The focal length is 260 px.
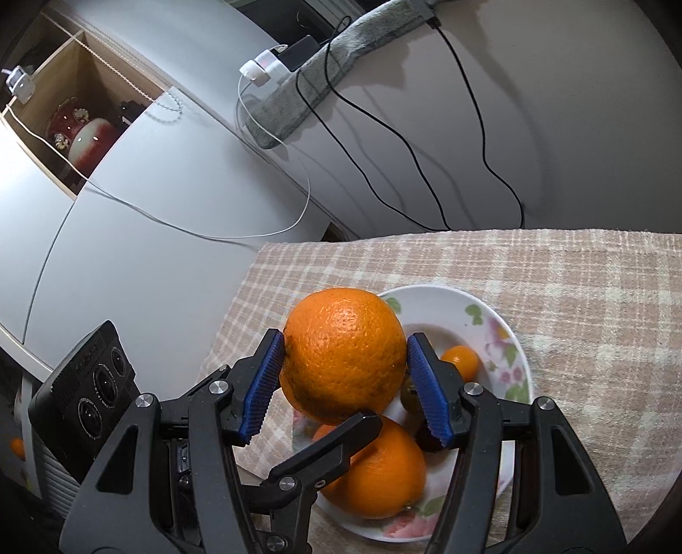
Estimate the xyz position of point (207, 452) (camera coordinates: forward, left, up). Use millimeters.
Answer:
(48, 33, -43)

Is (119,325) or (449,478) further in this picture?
(119,325)

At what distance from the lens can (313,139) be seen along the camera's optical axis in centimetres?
41.8

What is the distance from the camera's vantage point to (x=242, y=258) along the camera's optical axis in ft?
1.681

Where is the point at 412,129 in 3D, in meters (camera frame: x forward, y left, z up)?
(0.319, -0.100, 0.205)

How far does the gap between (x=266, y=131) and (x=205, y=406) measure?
1.530 feet

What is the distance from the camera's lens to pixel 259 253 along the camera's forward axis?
50.3 cm

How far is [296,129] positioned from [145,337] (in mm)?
469

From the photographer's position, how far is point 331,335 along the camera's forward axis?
0.345ft

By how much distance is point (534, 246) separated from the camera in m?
0.158

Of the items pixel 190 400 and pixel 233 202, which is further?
pixel 233 202

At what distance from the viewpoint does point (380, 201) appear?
511 millimetres

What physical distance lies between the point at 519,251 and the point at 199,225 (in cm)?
50.0

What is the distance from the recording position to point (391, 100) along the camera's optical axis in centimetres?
28.7

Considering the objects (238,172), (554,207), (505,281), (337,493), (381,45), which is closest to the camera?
(337,493)

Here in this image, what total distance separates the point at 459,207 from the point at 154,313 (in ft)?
1.914

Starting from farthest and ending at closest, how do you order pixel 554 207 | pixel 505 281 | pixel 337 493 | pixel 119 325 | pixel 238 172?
pixel 238 172 > pixel 119 325 > pixel 554 207 > pixel 505 281 > pixel 337 493

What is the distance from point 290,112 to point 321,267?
10.46 inches

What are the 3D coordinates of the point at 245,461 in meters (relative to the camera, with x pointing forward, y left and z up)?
(0.238, 0.111, -0.215)

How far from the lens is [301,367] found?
10.6cm

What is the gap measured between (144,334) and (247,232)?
0.296 meters

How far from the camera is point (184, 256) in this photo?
432mm

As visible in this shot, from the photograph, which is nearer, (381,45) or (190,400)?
(190,400)
